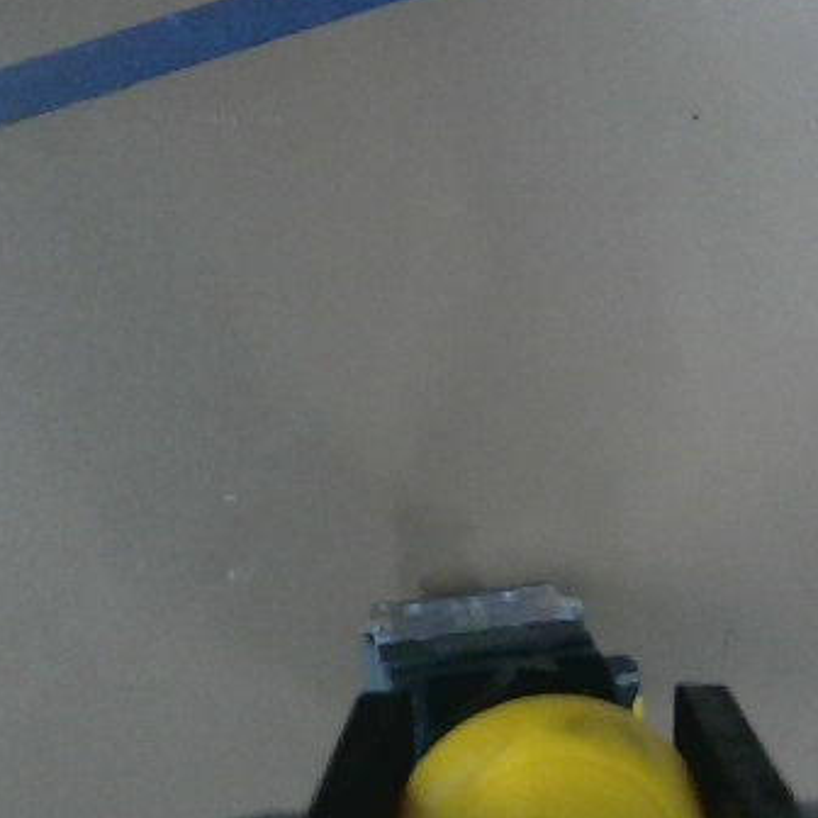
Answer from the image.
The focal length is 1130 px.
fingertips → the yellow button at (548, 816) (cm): 2.7
